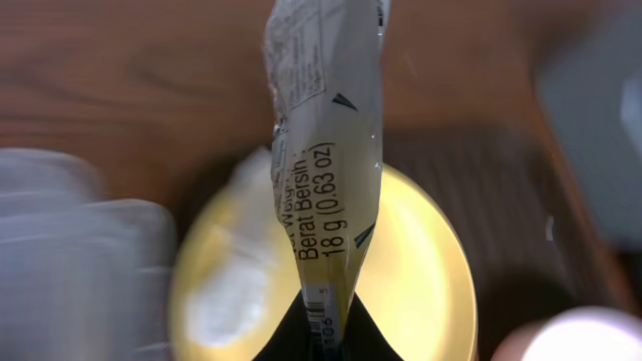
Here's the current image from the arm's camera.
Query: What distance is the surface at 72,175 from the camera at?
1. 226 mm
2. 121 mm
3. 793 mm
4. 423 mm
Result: 1
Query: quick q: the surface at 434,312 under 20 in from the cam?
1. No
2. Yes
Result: 2
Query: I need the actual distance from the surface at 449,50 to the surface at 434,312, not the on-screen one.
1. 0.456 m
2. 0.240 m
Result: 2
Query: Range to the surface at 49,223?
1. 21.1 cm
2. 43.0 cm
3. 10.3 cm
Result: 1
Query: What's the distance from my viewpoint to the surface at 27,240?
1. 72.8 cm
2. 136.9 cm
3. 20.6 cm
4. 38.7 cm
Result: 3
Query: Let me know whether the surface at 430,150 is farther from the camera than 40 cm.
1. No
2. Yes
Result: 1
